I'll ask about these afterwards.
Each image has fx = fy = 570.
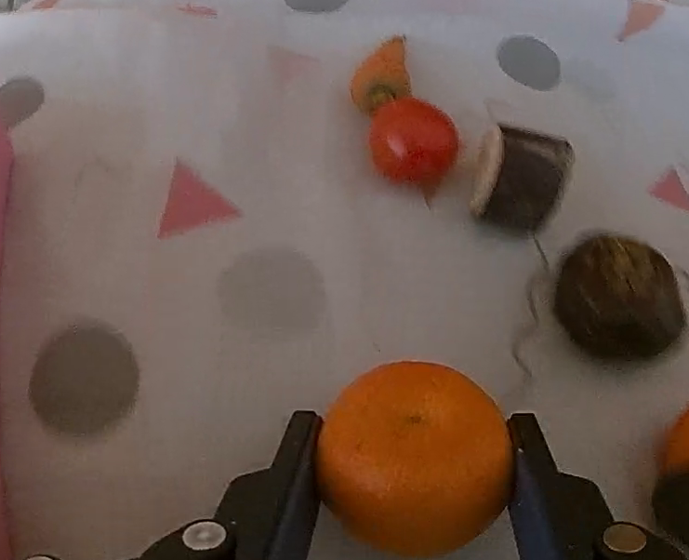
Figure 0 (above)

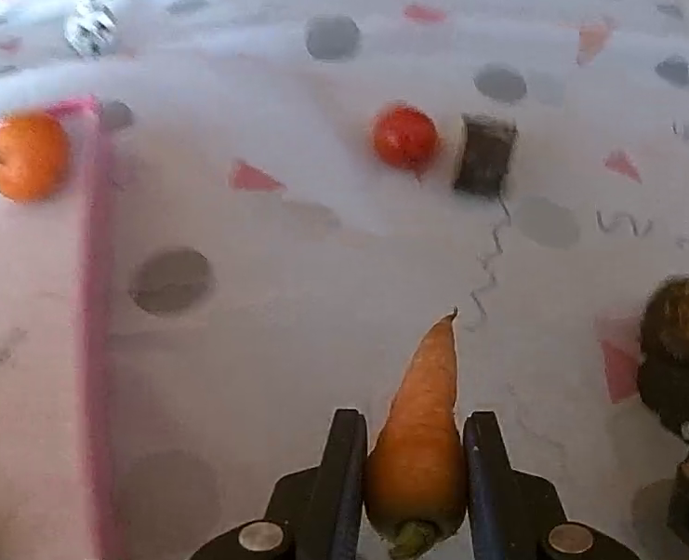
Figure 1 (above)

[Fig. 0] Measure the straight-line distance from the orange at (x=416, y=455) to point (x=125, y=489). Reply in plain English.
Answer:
In the real scene, the orange at (x=416, y=455) and point (x=125, y=489) are separated by 70 mm, point to point.
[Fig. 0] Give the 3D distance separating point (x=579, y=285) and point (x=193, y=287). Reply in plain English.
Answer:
In the real scene, point (x=579, y=285) and point (x=193, y=287) are separated by 106 mm, point to point.
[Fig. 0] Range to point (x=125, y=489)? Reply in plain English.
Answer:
Relative to the camera, point (x=125, y=489) sits at a depth of 120 mm.
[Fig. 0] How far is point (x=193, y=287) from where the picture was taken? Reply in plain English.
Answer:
Point (x=193, y=287) sits 152 mm from the camera.
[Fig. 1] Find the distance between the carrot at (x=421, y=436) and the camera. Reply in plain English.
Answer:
The carrot at (x=421, y=436) sits 113 mm from the camera.
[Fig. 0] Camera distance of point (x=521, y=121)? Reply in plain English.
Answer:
Seen from the camera, point (x=521, y=121) lies at a depth of 213 mm.
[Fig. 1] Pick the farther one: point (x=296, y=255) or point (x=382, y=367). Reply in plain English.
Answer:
Of point (x=296, y=255) and point (x=382, y=367), the one sitting further away is point (x=296, y=255).
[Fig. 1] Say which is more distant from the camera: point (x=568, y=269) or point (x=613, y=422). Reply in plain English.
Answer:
Of point (x=568, y=269) and point (x=613, y=422), the more distant from the viewpoint is point (x=568, y=269).
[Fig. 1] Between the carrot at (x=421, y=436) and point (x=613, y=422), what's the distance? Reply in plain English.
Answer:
The segment joining the carrot at (x=421, y=436) and point (x=613, y=422) has a length of 92 mm.
